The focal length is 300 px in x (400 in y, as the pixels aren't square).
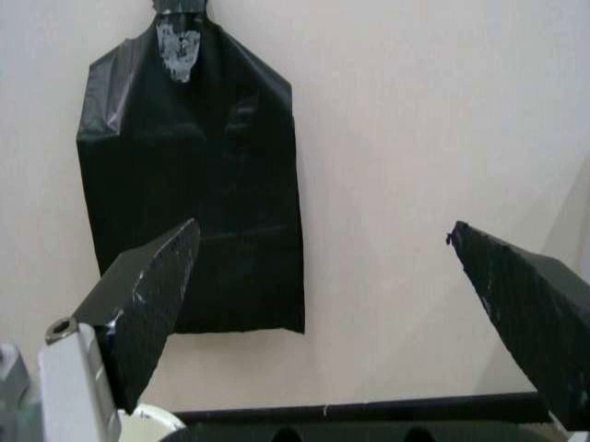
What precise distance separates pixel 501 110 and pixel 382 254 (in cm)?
24.6

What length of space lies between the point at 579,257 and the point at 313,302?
1.497ft

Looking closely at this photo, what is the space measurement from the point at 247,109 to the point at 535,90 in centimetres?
43.0

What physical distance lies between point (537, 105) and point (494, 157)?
80 millimetres

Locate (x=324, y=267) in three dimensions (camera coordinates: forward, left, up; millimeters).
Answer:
(519, -56, -59)

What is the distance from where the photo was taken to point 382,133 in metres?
0.46

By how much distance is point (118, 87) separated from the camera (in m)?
0.41

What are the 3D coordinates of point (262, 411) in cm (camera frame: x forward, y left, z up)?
(59.6, 5.8, -28.5)

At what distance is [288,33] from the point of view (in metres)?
0.43

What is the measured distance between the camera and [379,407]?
58.9 centimetres

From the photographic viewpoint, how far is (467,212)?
492 mm

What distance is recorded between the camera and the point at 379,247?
509mm

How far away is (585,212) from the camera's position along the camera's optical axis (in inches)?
19.21

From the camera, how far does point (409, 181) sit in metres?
0.48

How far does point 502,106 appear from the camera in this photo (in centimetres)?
45.1

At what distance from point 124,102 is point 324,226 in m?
0.33

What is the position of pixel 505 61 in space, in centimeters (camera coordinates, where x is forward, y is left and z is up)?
(43.6, -31.6, 17.8)
